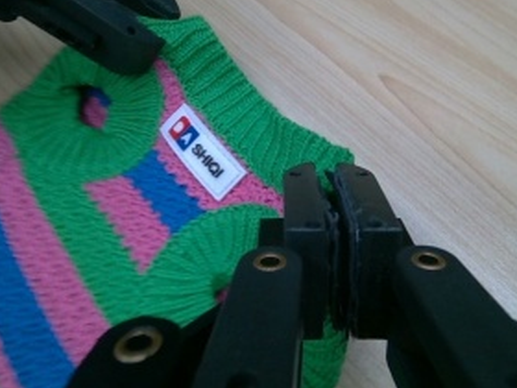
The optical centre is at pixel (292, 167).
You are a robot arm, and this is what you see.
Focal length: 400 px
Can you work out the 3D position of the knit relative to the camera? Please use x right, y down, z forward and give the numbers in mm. (-68, 22, 124)
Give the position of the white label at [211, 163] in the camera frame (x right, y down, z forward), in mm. (-27, -1, 132)
